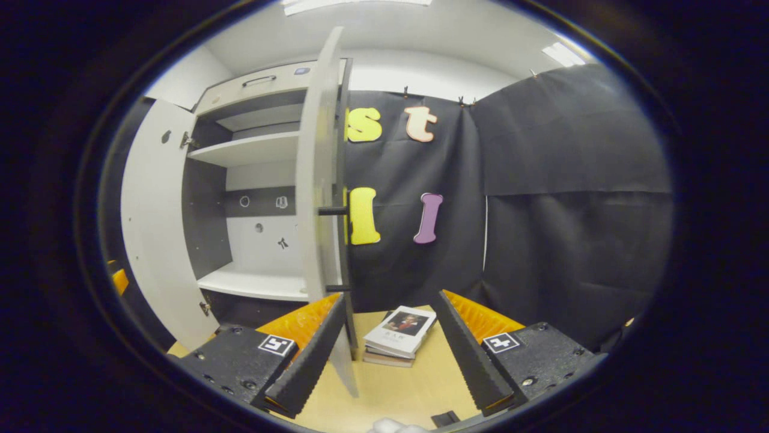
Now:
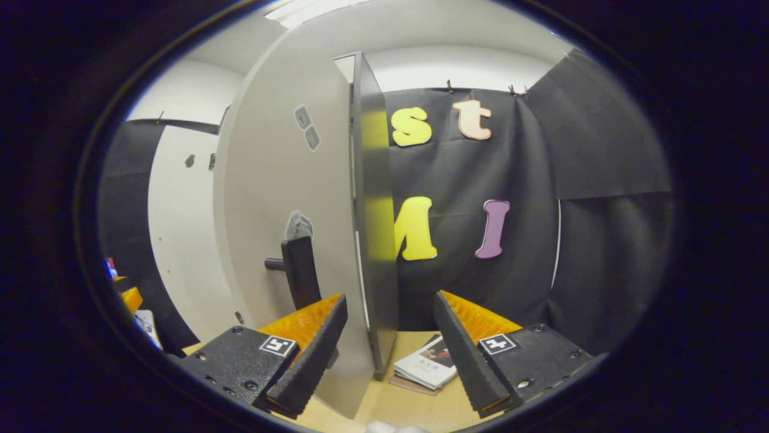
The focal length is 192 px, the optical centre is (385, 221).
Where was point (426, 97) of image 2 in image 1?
[382, 100]
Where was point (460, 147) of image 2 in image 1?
[404, 147]
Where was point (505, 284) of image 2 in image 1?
[442, 265]
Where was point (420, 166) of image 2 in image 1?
[367, 160]
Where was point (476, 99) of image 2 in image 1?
[426, 106]
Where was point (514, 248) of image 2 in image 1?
[448, 235]
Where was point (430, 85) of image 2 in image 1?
[388, 88]
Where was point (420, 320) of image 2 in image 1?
[367, 302]
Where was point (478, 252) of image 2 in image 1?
[415, 238]
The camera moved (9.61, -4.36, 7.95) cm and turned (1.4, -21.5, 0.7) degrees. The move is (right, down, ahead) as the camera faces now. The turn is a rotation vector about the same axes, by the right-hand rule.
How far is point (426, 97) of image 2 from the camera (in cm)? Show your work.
Same point in image 1: (382, 100)
Lens distortion: too large to triangulate
Depth by eye: about 78.8 cm
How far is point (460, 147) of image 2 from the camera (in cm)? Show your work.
Same point in image 1: (404, 147)
Lens distortion: too large to triangulate
Depth by eye: about 76.6 cm
